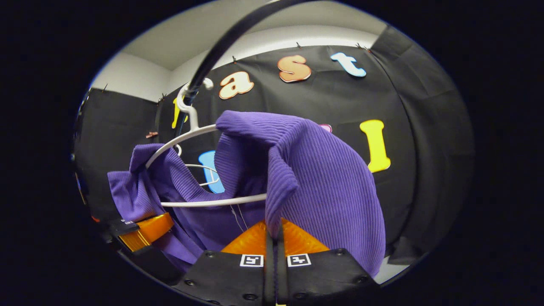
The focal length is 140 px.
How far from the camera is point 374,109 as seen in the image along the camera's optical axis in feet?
1.85

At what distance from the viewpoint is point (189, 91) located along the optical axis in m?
0.14

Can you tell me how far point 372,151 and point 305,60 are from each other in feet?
2.45

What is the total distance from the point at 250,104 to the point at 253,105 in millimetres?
25

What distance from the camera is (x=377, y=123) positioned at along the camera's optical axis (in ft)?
1.81

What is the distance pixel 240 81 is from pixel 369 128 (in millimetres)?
822

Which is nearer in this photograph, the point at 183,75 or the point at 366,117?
the point at 366,117

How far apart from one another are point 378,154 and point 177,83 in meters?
1.70

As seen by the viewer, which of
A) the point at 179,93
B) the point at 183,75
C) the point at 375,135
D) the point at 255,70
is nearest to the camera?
the point at 179,93

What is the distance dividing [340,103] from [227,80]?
2.405ft

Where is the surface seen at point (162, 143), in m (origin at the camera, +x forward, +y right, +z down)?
(0.790, -0.851, -0.118)

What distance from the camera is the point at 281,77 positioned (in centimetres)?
68.5

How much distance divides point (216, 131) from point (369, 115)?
874 millimetres

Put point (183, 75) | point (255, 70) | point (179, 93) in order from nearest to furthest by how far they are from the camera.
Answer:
point (179, 93) → point (255, 70) → point (183, 75)

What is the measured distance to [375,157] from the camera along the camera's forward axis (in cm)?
54.4

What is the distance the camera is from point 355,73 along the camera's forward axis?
596mm

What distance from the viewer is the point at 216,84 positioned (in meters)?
0.76

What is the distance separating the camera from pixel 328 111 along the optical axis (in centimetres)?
61.9

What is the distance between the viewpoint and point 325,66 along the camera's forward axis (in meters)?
0.64

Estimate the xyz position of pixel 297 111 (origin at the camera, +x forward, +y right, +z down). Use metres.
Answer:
(0.650, 0.126, -0.262)

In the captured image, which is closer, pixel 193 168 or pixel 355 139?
pixel 355 139

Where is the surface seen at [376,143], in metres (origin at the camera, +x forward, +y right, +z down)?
(0.548, 0.531, -0.073)

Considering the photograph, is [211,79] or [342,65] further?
[211,79]
